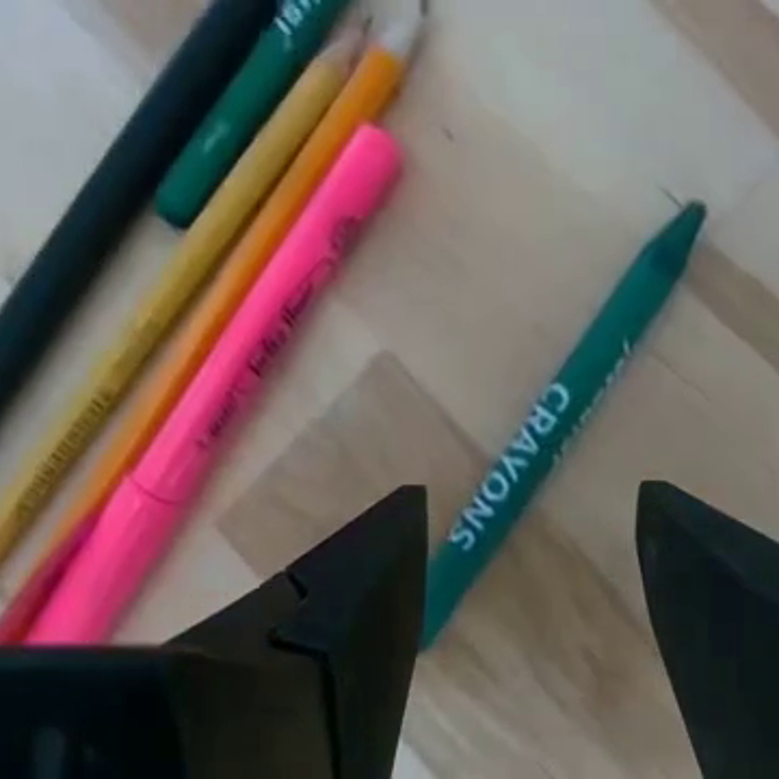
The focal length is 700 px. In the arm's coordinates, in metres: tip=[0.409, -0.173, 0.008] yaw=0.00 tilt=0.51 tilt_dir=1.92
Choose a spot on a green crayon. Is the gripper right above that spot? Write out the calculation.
Green crayon: pixel (559, 433)
Spot straight below the gripper: (544, 516)
Gap right in the image ≈ 0.004 m
Gap up in the image ≈ 0.014 m
Image right, in the arm's axes = (cos(yaw), sin(yaw)) = (cos(0.00), sin(0.00)) = (1.000, 0.000)
Image up, in the arm's axes = (-sin(yaw), cos(yaw)) = (0.000, 1.000)
Move = gap right × image right + gap up × image up = 0.004 × (1.000, 0.000) + 0.014 × (0.000, 1.000) = (0.004, 0.014) m
New position = tip + move = (0.409, -0.173) + (0.004, 0.014) = (0.413, -0.159) m
Length of the move = √(0.004² + 0.014²) = 0.015 m
Lined up (within 0.02 m)? 0.015 < 0.02, so yes
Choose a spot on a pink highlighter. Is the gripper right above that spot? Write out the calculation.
Pink highlighter: pixel (241, 390)
Spot straight below the gripper: (544, 516)
Gap right in the image ≈ -0.053 m
Gap up in the image ≈ 0.023 m
Image right, in the arm's axes = (cos(yaw), sin(yaw)) = (cos(0.00), sin(0.00)) = (1.000, 0.000)
Image up, in the arm's axes = (-sin(yaw), cos(yaw)) = (0.000, 1.000)
Move = gap right × image right + gap up × image up = -0.053 × (1.000, 0.000) + 0.023 × (0.000, 1.000) = (-0.053, 0.023) m
New position = tip + move = (0.409, -0.173) + (-0.053, 0.023) = (0.356, -0.150) m
Length of the move = √((-0.053)² + 0.023²) = 0.058 m
Lined up (within 0.02 m)? 0.058 ≥ 0.02, so no
